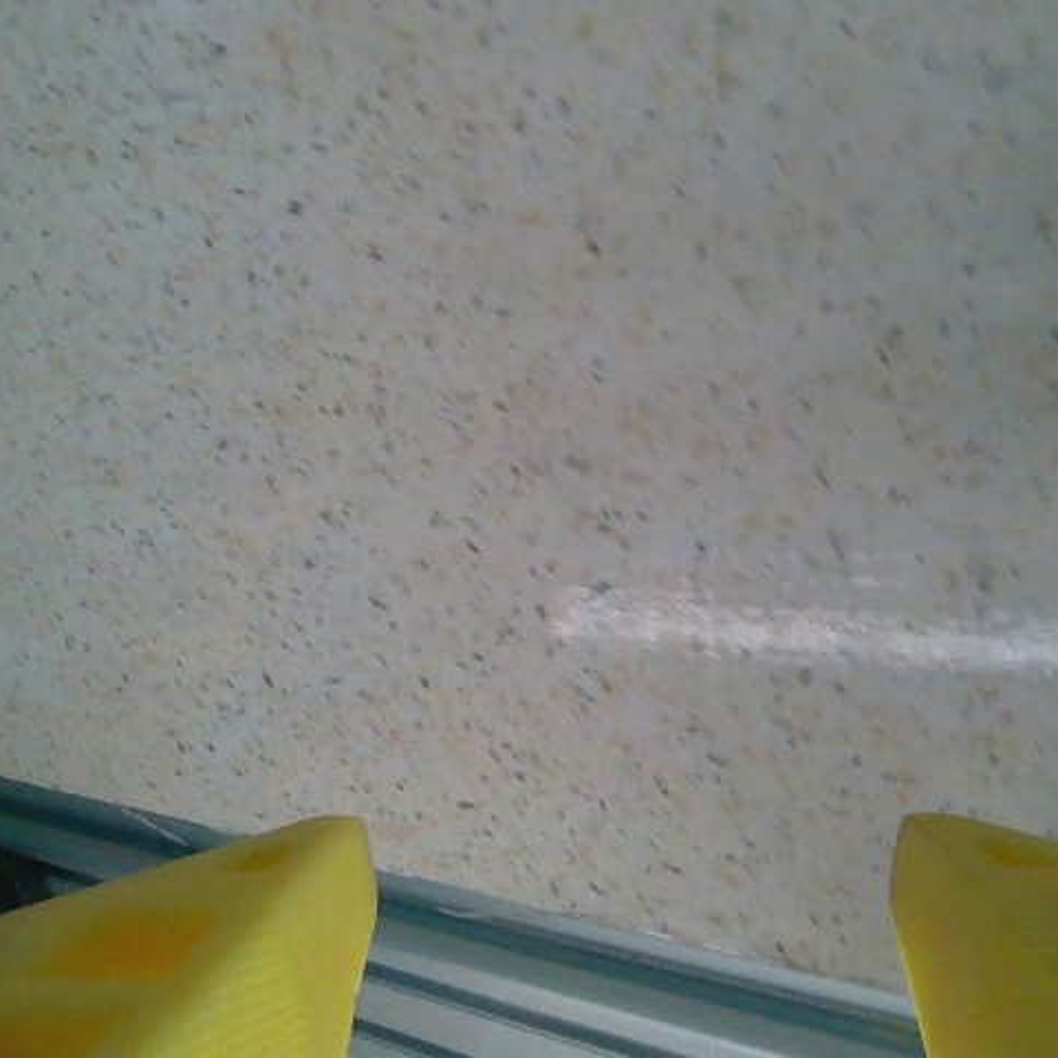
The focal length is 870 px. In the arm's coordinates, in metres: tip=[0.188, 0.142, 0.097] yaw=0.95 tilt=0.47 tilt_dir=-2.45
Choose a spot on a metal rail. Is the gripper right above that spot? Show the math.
Metal rail: at (616, 970)
Going straight down, the gripper lands at: (828, 575)
Gap right in the picture ≈ -0.050 m
Gap up in the picture ≈ -0.127 m
Picture right, in the arm's axes = (cos(yaw), sin(yaw)) = (cos(0.95), sin(0.95)) = (0.582, 0.813)
Picture up, in the arm's axes = (-sin(yaw), cos(yaw)) = (-0.813, 0.582)
Move = gap right × picture right + gap up × picture up = -0.050 × (0.582, 0.813) + (-0.127) × (-0.813, 0.582) = (0.074, -0.115) m
Target = tip + move = (0.188, 0.142) + (0.074, -0.115) = (0.262, 0.027) m
Distance to move = √(0.074² + (-0.115)²) = 0.137 m
Lined up (within 0.02 m)? 0.137 ≥ 0.02, so no
